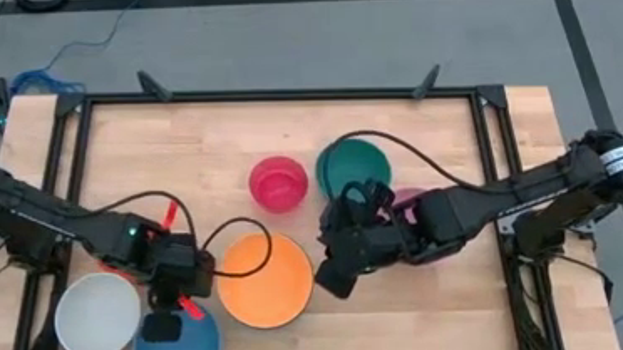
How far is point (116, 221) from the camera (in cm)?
73.8
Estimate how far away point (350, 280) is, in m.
0.777
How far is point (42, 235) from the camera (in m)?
0.897
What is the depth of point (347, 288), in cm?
77.4
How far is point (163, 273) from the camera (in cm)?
77.6
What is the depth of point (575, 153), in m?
0.645
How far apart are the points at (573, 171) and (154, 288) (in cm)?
61.3
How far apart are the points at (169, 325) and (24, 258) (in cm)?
27.9
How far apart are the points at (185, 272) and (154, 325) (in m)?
0.142
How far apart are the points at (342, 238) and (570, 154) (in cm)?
29.4
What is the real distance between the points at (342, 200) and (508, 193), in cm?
21.6
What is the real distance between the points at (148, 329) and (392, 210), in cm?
43.3
